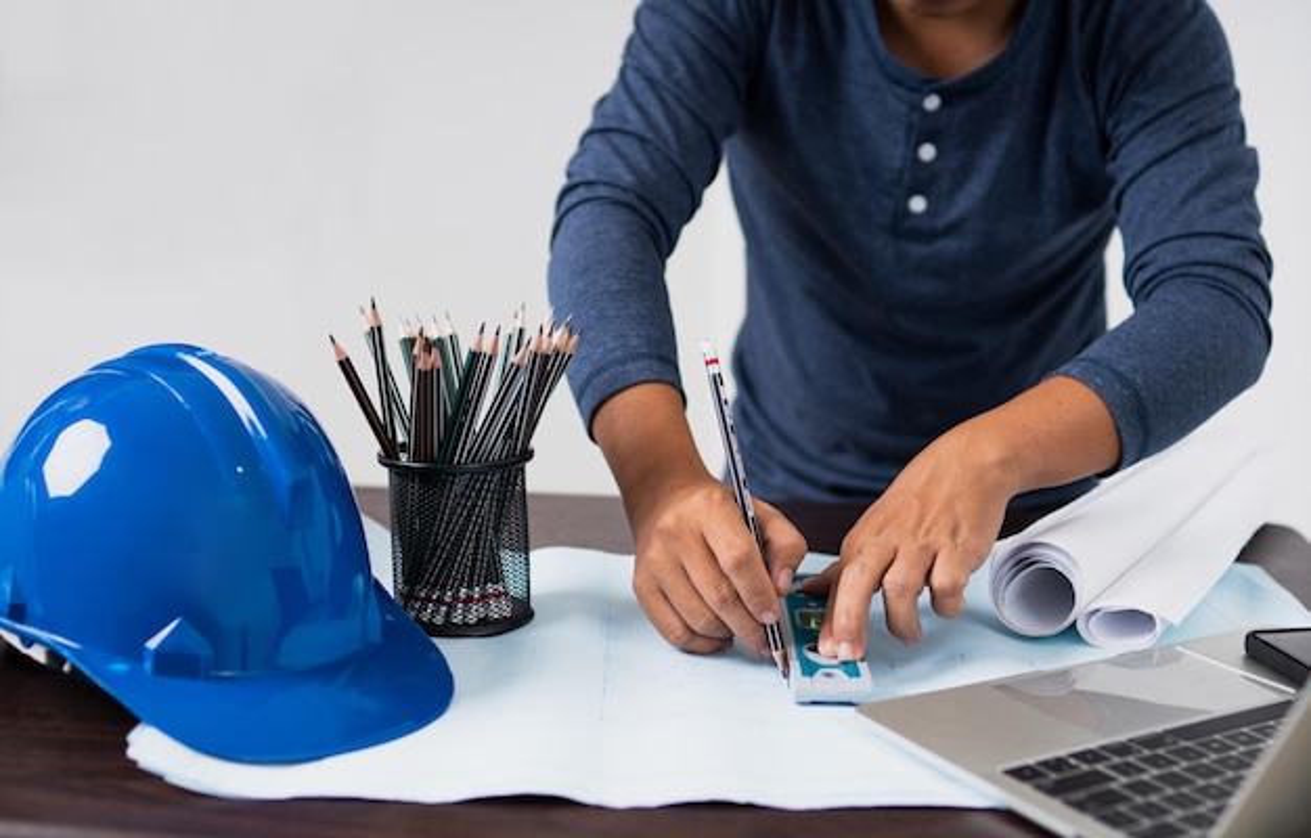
**What depth would a depth sensor at the camera report for the black mesh pencil holder at pixel [461, 545]? (Unit: cm) Answer in JSON.**
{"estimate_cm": 105.9}

**What distance is the spot at pixel [1006, 614] from the camera at? (Unit: cm) Answer in JSON.**
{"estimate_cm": 109.0}

**Which one is less deep in the scene, the white blueprint paper at pixel [1136, 543] or the spot at pixel [7, 535]? Answer in JSON.**
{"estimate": "spot at pixel [7, 535]"}

**What is the depth value of the laptop trackpad at pixel [1138, 692]? (Unit: cm) Answer in JSON.**
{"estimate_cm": 97.1}

**Give the depth of the pencil at pixel [740, 484] relative to the camera. (Unit: cm) Answer in JSON.**
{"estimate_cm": 107.5}

**How far from the camera would you say the spot at pixel [951, 311] is? (Unit: cm) Answer in JSON.**
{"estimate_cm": 149.4}

**the depth at the spot at pixel [976, 139]? (Unit: cm) Answer in JSON.**
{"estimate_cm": 143.2}

